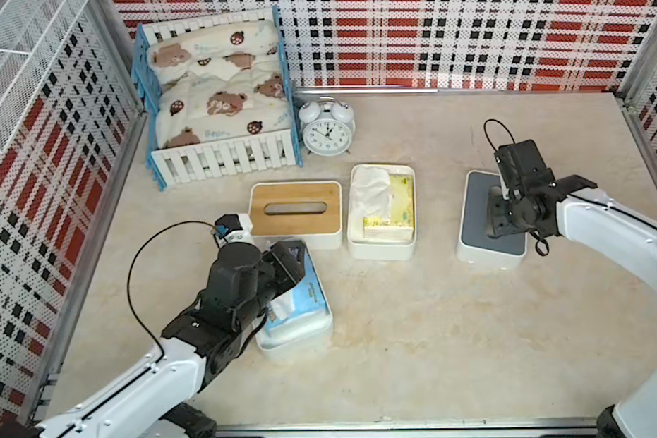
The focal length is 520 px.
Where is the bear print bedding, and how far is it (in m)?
(214, 84), 1.133 m
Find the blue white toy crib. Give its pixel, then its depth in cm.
(217, 99), 109.1 cm
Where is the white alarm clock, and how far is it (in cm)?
(329, 125), 106.1 cm
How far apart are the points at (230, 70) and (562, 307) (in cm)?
82.7
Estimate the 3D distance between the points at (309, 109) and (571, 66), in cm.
64.2
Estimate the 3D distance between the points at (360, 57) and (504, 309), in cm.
64.7
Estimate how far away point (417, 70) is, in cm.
126.3
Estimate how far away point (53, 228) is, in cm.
95.0
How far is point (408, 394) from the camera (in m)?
0.816
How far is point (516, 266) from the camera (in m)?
0.932
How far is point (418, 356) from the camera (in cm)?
85.3
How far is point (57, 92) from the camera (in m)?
0.960
